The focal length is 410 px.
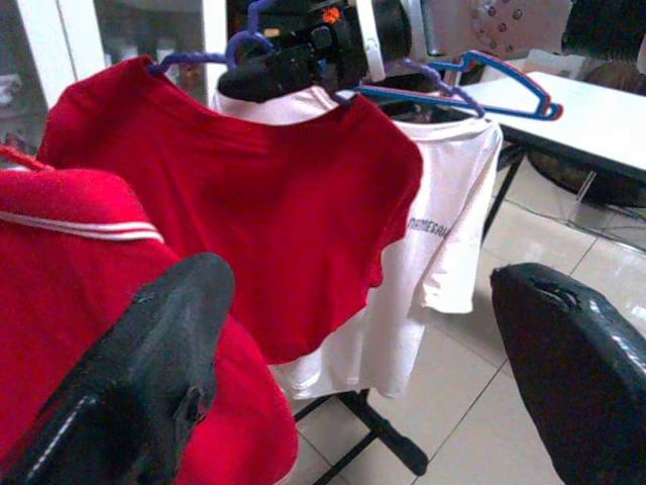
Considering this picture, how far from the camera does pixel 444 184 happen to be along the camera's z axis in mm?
546

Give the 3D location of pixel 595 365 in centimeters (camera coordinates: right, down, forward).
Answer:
(4.3, 2.0, 6.6)

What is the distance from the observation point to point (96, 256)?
199 millimetres

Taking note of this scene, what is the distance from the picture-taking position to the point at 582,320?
0.226ft

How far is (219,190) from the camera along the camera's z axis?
0.396 metres

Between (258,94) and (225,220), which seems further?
(225,220)

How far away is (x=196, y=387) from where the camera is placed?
0.245 feet

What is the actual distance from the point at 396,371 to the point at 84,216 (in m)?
0.577

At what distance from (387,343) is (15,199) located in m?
0.561

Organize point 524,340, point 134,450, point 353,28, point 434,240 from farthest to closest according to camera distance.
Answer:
point 434,240
point 353,28
point 524,340
point 134,450

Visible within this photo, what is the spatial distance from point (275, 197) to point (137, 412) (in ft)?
1.136

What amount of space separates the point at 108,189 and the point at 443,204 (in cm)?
44.5

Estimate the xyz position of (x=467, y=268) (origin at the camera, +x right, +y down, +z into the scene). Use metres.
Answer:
(0.201, 0.037, 0.588)

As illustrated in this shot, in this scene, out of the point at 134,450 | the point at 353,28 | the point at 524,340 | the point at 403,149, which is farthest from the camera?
the point at 403,149

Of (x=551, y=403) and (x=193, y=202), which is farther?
(x=193, y=202)

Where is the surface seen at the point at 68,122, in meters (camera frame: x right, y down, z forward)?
(-0.229, -0.106, 0.363)

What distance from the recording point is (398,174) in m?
0.375

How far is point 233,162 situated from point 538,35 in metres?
0.260

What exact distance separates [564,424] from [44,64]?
96.1cm

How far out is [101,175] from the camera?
20.7 centimetres

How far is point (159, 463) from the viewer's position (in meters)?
0.066

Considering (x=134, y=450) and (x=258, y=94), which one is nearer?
(x=134, y=450)

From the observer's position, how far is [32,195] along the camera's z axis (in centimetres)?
19.6
